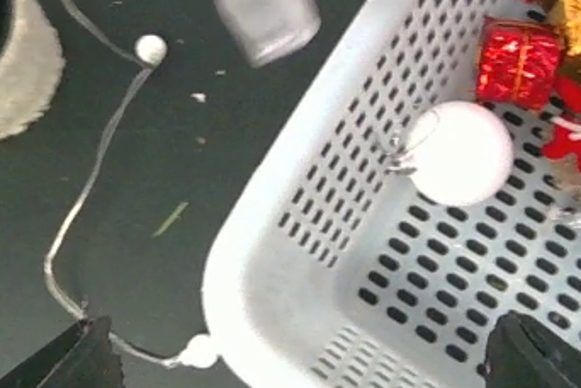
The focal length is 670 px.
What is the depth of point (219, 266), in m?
0.234
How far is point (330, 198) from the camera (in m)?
0.281
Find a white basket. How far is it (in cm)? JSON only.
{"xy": [357, 295], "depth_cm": 32.1}
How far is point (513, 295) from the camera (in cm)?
31.2
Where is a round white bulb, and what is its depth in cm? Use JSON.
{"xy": [150, 48], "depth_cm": 37.6}
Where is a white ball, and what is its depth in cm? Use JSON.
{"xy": [459, 155], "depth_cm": 29.0}
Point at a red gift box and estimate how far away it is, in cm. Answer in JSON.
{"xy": [520, 50], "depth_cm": 30.4}
